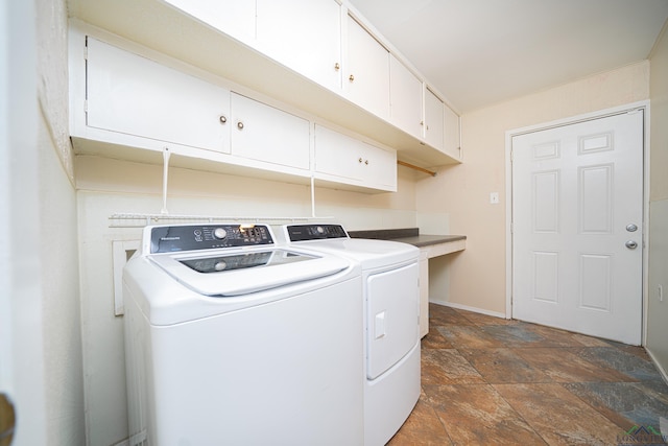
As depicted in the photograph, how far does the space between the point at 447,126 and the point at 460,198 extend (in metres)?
0.88

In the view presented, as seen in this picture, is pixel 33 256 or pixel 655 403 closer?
pixel 33 256

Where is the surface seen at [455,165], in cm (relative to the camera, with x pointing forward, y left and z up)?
(289, -151, 71)

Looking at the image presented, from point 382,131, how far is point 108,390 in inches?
84.1

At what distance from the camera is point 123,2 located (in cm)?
77

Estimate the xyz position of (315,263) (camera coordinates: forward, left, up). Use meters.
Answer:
(0.80, 0.06, -0.14)

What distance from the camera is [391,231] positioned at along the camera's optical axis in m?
2.60

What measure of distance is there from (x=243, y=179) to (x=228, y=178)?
0.10m

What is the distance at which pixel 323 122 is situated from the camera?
1.58m

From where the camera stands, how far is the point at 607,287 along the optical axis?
2.06 metres

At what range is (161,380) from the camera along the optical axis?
0.47 meters

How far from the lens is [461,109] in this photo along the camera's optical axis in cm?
270

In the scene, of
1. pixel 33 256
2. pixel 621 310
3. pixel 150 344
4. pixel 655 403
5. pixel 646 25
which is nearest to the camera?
pixel 33 256

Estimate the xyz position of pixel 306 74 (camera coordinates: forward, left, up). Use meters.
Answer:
(1.15, 0.14, 0.74)

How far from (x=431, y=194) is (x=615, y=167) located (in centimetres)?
157

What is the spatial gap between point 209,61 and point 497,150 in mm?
2849

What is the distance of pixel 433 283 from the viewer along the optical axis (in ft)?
10.2

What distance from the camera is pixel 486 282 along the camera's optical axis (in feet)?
8.78

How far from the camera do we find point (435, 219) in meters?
3.06

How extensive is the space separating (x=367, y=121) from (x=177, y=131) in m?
1.15

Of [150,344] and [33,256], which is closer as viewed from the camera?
[33,256]

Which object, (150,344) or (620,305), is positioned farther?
(620,305)

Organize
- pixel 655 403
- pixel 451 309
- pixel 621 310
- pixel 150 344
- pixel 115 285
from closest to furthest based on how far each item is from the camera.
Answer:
pixel 150 344 → pixel 115 285 → pixel 655 403 → pixel 621 310 → pixel 451 309
